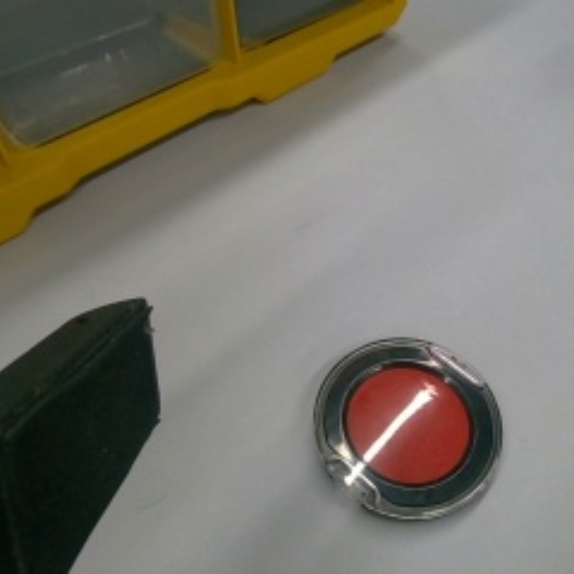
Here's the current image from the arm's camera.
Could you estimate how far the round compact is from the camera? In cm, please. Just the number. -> 17.0
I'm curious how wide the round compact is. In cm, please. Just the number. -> 6.0
